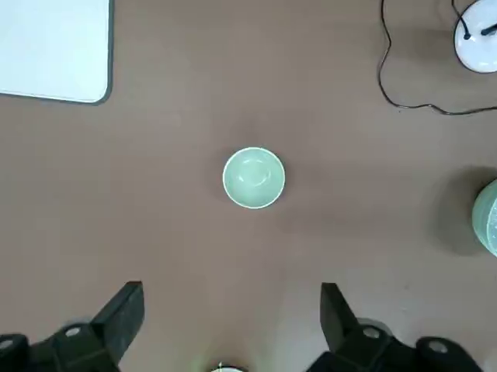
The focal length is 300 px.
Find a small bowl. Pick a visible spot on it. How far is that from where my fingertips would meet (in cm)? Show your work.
Where the fingertips would meet: pixel (233, 287), depth ≈ 15.6 cm
Small bowl: pixel (253, 177), depth ≈ 62.1 cm
Ahead = object depth − fingertip depth = 62.1 − 15.6 = 46.5 cm
Right of the fingertips ≈ 1.6 cm
Down from the fingertips ≈ -7.8 cm
Distance = √(ahead² + right² + down²) = √(46.5² + 1.6² + (-7.8)²) = 47.2 cm
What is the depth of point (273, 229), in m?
0.659
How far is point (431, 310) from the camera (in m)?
0.698
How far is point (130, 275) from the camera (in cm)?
67.8
